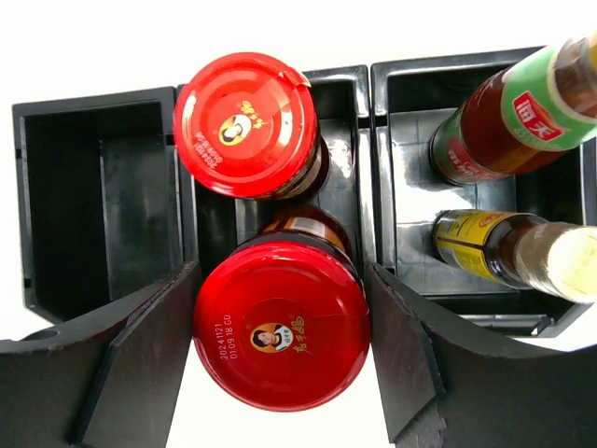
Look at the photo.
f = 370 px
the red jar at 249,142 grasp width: 6.6cm
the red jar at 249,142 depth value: 16.3cm
